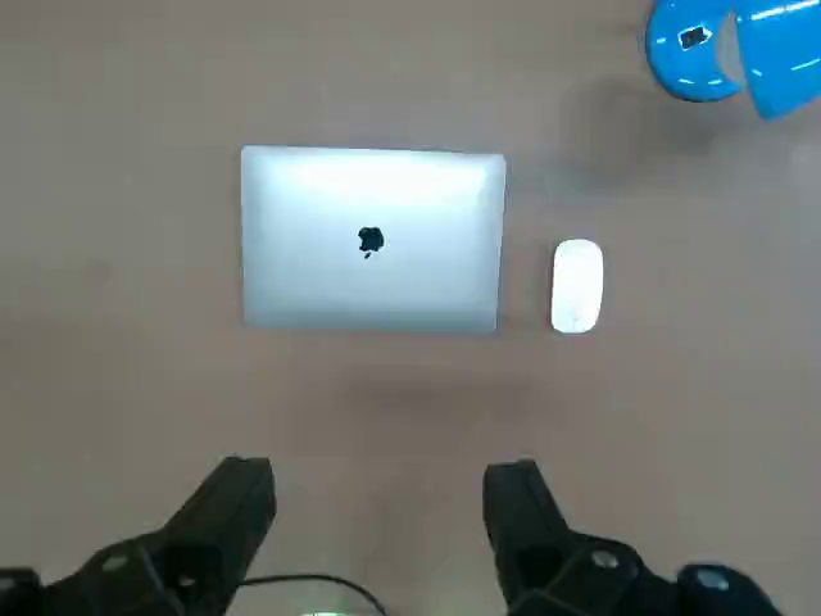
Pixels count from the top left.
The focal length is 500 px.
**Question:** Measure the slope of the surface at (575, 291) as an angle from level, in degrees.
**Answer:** 1

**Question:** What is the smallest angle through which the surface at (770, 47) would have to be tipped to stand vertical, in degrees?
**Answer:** 77

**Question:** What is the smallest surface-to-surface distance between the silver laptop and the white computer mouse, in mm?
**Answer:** 62

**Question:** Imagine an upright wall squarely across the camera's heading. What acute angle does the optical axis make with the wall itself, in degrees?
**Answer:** 10

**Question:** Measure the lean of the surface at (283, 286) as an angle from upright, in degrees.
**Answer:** 87

